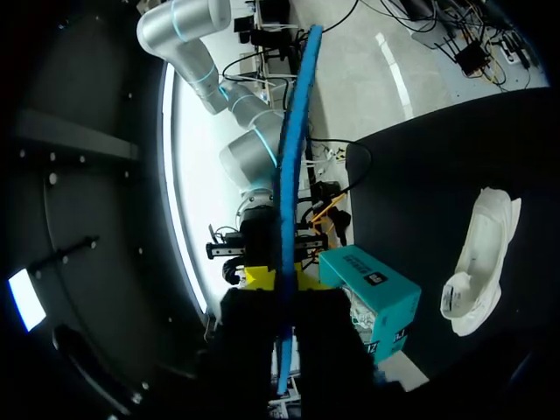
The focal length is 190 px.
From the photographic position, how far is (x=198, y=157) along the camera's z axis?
2.894 m

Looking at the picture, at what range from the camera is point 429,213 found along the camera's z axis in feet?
1.051

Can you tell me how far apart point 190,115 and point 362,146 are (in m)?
3.291

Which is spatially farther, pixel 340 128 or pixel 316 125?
pixel 316 125

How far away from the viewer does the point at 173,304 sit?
107.99 inches

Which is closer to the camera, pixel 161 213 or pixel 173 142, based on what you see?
pixel 161 213

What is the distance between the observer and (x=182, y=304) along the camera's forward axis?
2.807m

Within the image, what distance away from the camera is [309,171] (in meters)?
3.360

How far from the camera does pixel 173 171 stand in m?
2.856

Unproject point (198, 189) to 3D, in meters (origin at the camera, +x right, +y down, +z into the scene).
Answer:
(-1.496, -0.292, 2.972)

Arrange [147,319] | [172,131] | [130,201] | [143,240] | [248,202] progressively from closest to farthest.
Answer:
[248,202]
[147,319]
[130,201]
[143,240]
[172,131]

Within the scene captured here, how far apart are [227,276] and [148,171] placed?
2140 mm

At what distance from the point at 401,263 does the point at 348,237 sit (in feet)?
6.621

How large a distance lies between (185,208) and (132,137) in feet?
5.447

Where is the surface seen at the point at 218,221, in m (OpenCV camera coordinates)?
(-1.150, 0.275, 3.092)

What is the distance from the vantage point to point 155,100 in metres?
2.250

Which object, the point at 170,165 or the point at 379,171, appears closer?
the point at 379,171

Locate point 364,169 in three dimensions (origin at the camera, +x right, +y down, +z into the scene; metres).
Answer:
(0.271, -0.124, 0.570)

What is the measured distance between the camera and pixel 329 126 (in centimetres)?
237.9

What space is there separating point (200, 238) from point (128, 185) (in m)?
1.679

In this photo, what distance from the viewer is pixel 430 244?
322mm

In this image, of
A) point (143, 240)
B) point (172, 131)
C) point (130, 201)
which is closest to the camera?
point (130, 201)

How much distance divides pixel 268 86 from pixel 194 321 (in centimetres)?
454.4
